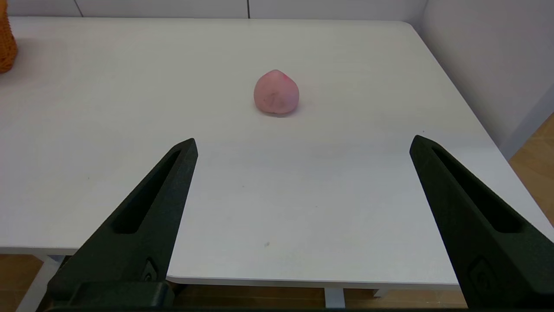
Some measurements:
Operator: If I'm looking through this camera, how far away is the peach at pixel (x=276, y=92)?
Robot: Roughly 371 mm.
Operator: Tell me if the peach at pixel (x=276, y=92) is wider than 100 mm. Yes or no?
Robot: No
